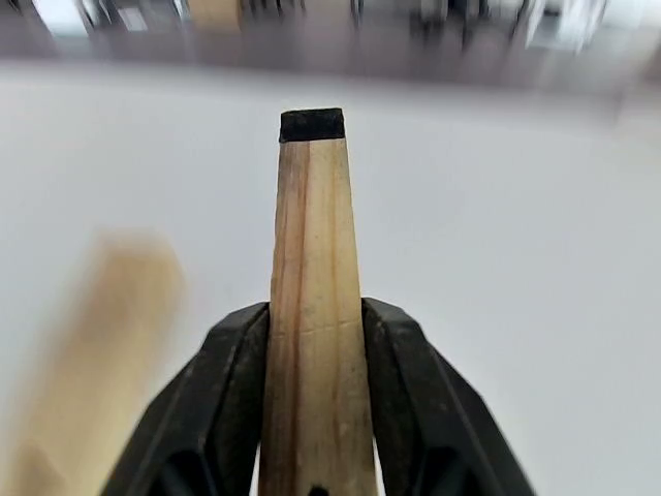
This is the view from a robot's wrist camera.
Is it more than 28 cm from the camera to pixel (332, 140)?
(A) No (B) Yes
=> (A) No
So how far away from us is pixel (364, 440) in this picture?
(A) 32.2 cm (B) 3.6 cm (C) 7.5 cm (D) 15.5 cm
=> (C) 7.5 cm
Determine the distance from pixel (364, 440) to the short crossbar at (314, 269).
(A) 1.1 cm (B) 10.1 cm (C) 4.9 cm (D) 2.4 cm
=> (C) 4.9 cm
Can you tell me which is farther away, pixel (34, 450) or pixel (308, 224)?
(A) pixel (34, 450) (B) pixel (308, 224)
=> (A) pixel (34, 450)
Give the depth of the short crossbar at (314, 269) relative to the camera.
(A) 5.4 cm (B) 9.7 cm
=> (B) 9.7 cm
